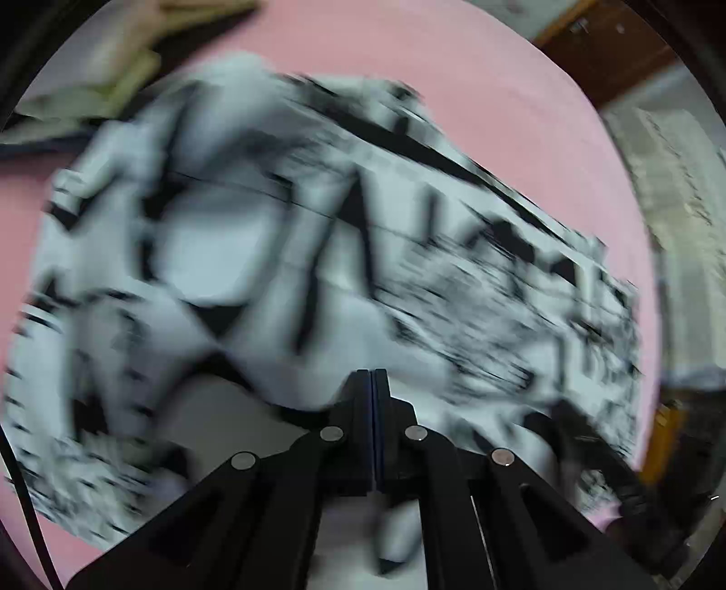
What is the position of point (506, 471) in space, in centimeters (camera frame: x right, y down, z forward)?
(4.0, 4.5, 6.1)

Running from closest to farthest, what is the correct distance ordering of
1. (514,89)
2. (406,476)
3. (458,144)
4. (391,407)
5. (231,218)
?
(406,476), (391,407), (231,218), (458,144), (514,89)

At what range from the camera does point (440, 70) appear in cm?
24.1

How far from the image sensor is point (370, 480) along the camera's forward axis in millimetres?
65

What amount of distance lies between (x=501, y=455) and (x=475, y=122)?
29.8 cm

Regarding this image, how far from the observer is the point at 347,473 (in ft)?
0.218

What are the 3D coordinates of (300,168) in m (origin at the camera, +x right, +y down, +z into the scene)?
(-0.037, -0.083, 0.150)

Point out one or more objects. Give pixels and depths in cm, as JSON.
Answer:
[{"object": "pink bed sheet", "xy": [409, 68], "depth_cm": 21.9}]

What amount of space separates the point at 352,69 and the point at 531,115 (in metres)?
0.306

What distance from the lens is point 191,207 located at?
12.9 centimetres

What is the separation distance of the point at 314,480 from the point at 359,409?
3.6 cm

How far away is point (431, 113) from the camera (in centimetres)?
20.8

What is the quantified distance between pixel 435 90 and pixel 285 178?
0.209 metres

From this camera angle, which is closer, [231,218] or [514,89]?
[231,218]

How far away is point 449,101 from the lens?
22.7cm

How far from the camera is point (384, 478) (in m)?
0.066

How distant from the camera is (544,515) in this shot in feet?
0.153

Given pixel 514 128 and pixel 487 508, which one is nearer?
pixel 487 508
